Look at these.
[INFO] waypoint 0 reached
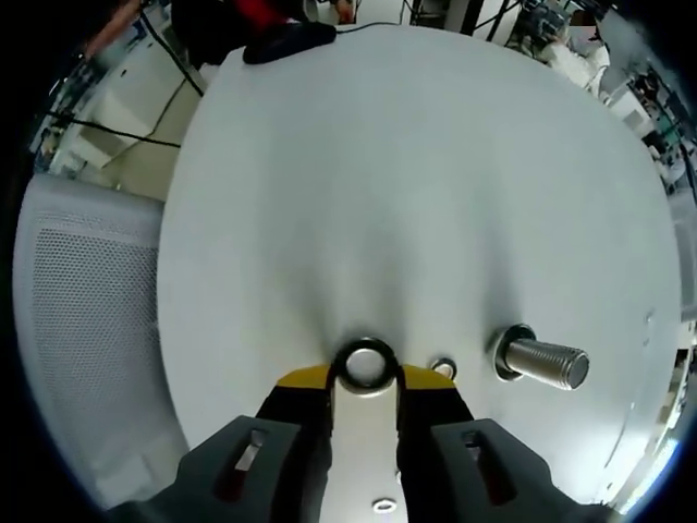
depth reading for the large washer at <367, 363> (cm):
12.2
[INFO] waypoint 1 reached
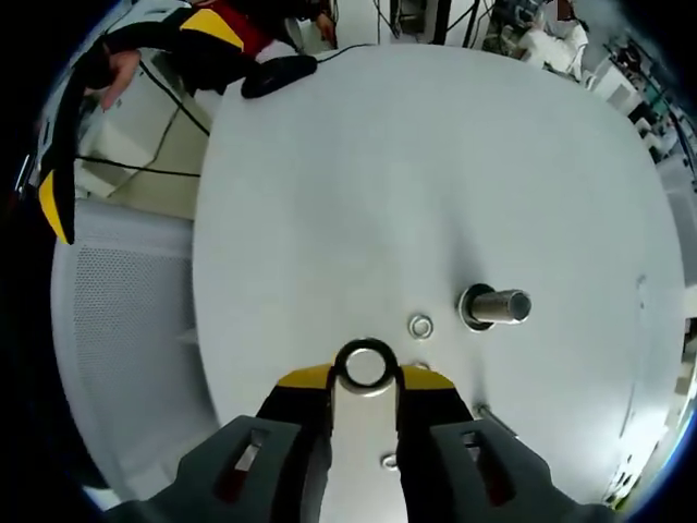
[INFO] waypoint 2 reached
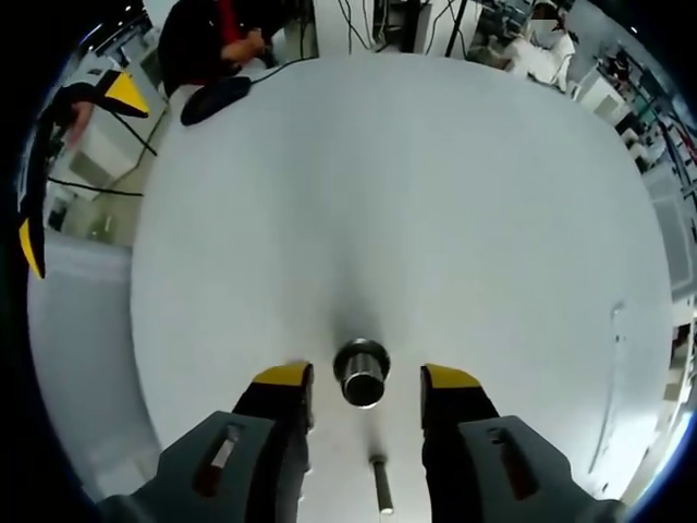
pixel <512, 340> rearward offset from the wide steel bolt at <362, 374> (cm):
6.3
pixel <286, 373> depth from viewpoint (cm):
9.1
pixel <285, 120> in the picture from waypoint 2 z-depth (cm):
20.3
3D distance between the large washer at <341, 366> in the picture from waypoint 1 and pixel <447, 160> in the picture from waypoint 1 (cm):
19.2
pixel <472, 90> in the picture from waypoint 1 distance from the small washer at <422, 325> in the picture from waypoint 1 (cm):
28.8
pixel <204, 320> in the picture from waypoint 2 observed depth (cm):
16.1
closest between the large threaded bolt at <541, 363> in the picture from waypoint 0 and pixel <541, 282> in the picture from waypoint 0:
large threaded bolt at <541, 363> in the picture from waypoint 0
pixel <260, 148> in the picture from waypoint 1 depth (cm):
20.9
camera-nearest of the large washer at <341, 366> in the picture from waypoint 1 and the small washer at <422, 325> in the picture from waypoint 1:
large washer
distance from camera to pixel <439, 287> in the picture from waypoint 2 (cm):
16.6
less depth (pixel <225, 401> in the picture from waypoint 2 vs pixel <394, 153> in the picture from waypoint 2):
pixel <225, 401> in the picture from waypoint 2
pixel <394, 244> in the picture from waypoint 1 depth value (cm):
17.9
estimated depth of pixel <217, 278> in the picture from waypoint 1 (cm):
18.9
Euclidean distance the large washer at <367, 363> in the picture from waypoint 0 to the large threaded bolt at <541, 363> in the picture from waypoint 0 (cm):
9.4
